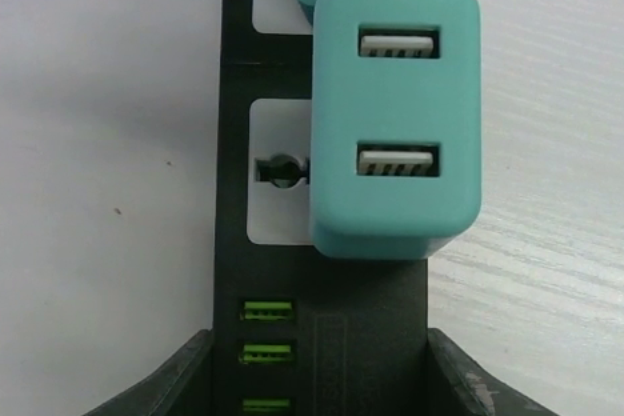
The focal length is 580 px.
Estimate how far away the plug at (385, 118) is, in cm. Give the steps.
Physical span ≈ 2.5 cm
Endpoints: (312, 118), (480, 118)
Apparent span = 480 - 312 = 168 px
Depth = focal length * physical span / apparent span = 580 * 2.5 / 168 = 8.6 cm
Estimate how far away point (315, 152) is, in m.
0.088
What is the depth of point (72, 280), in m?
0.165
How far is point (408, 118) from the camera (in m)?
0.086
